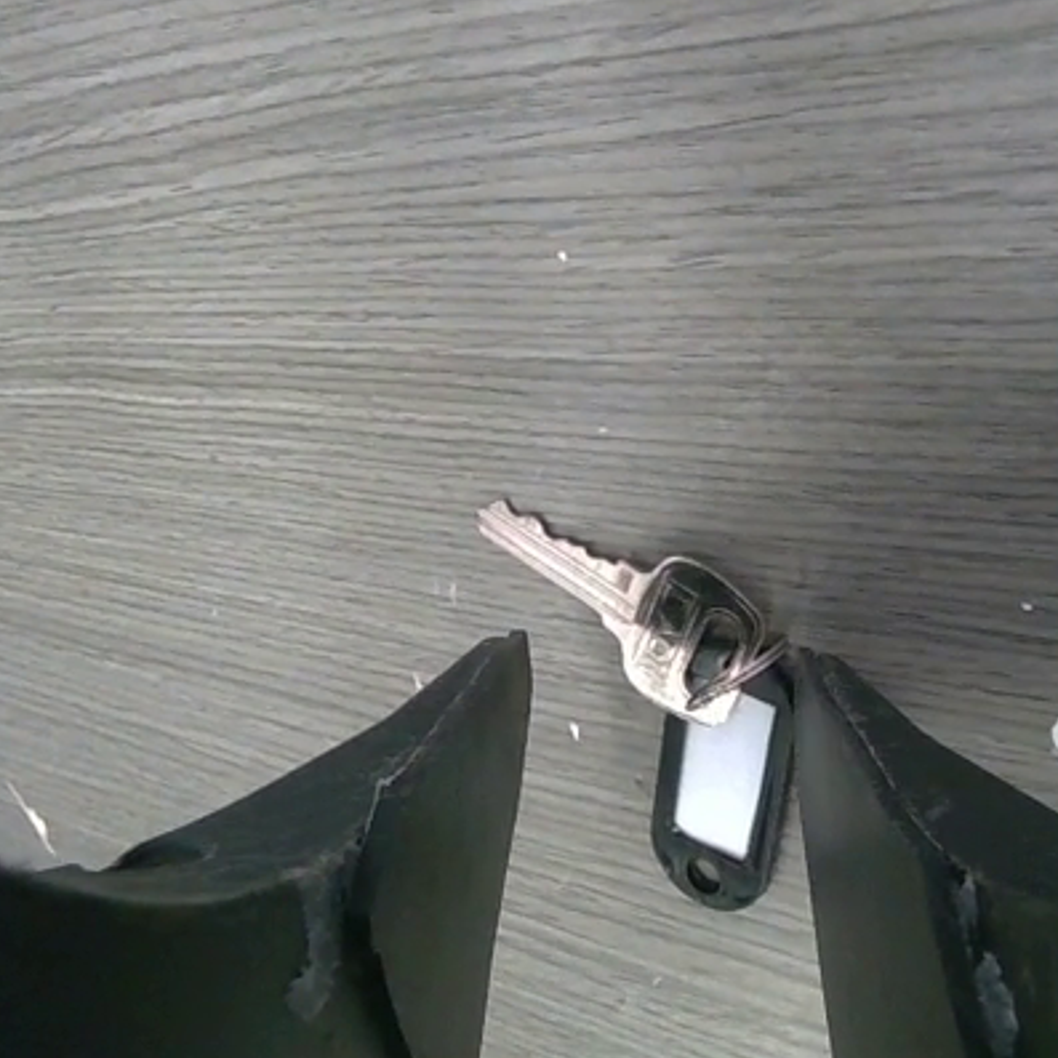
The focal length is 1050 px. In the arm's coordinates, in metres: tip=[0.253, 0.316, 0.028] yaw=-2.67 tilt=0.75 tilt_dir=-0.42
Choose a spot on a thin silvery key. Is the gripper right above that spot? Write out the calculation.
Thin silvery key: at (686, 627)
Spot straight below the gripper: (693, 653)
Offset right in the image ~ -0.001 m
Offset up in the image ~ 0.004 m
Image right, in the arm's axes = (cos(yaw), sin(yaw)) = (cos(-2.67), sin(-2.67)) = (-0.891, -0.454)
Image up, in the arm's axes = (-sin(yaw), cos(yaw)) = (0.454, -0.891)
Move = offset right * image right + offset up * image up = -0.001 * (-0.891, -0.454) + 0.004 * (0.454, -0.891) = (0.003, -0.003) m
Target = tip + move = (0.253, 0.316) + (0.003, -0.003) = (0.256, 0.313) m
Length of the move = sqrt(0.003**2 + (-0.003)**2) = 0.004 m
Lined up (within 0.02 m)? 0.004 < 0.02, so yes
